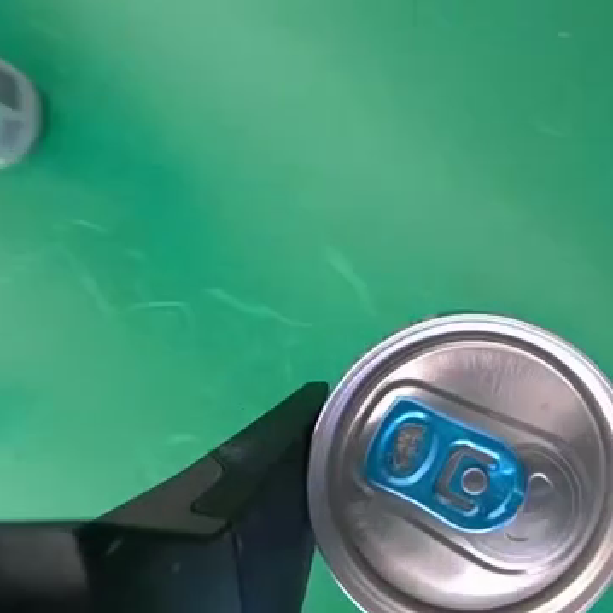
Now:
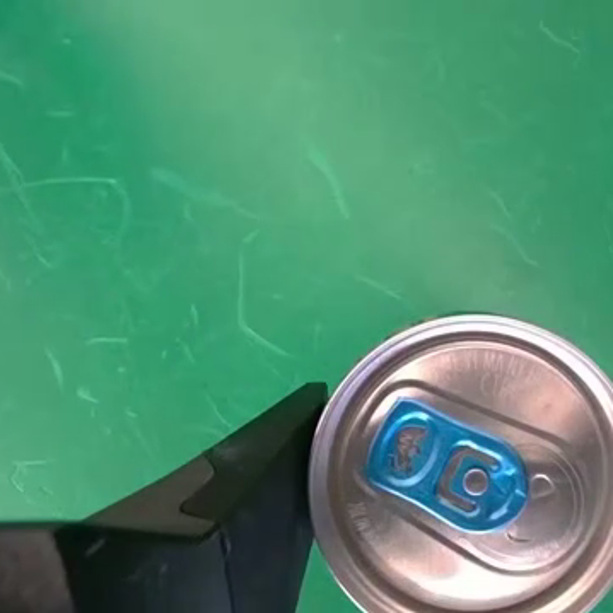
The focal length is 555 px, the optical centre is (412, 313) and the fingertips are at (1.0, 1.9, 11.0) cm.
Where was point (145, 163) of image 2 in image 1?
[204, 284]
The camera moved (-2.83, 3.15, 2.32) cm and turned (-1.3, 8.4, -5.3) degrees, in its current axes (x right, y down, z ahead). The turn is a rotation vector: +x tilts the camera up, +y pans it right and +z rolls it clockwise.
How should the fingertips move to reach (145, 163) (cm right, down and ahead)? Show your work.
Match in image 1: (204, 284)
Lens distortion: small
Corrected for the turn = (204, 284) rotated by (1.3, -8.4, 5.3) degrees = (109, 244)
Shift in y = 244 - 163 = 81 px
Pixels from centre = 244 - 313 = -69 px
Depth = (focal length · move down - pixels from centre · move ahead) / shift = (555 · 3.15 - (-69) · 2.32) / 81 = (1748.25 - (-160.08)) / 81 = 1908.33 / 81 = 23.6 cm
Right of the camera = (x - centre x) · depth / focal length = (145 - 412) · 23.6 / 555 = -11.4 cm
Down from the camera = (y - centre y) · depth / focal length = (163 - 313) · 23.6 / 555 = -6.4 cm
From the fingertips = (right, down, depth) - fingertips = (-11.4, -6.4, 23.6) - (1.0, 1.9, 11.0) = (-12.4, -8.3, 12.6) cm
Is that point where the fingertips would close? no
